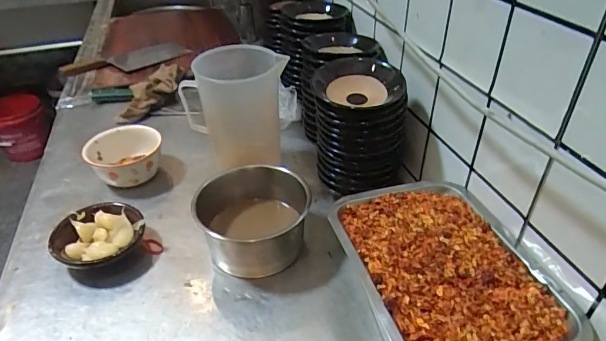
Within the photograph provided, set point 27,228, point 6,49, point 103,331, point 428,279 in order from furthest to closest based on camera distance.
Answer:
point 6,49 > point 27,228 > point 103,331 > point 428,279

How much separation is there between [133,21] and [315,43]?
76.8 cm

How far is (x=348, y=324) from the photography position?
508 millimetres

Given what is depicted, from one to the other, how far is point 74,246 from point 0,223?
1.463m

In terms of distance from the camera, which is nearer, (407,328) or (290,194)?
(407,328)

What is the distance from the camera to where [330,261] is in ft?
1.949

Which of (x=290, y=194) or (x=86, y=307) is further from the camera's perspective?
(x=290, y=194)

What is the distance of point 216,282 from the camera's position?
566 millimetres

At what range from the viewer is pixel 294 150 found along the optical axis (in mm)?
828

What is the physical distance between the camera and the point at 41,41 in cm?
174.1

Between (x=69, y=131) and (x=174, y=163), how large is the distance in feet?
0.781

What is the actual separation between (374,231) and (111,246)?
1.168 feet

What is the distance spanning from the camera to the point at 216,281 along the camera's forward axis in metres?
0.568

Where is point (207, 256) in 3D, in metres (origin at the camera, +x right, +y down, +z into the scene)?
(-0.136, 0.122, 0.606)

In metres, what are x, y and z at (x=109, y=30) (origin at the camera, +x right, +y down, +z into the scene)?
(-0.598, -0.431, 1.314)

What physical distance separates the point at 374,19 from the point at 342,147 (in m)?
0.263

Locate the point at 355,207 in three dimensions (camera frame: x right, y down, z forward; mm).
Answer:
(66, 46, 530)

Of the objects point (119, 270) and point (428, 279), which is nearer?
point (428, 279)

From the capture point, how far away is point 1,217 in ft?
5.735

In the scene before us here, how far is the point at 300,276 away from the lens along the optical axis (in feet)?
1.890

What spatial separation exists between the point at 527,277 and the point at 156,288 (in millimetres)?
442

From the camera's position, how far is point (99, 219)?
613 millimetres

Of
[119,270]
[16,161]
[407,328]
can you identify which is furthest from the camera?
[16,161]
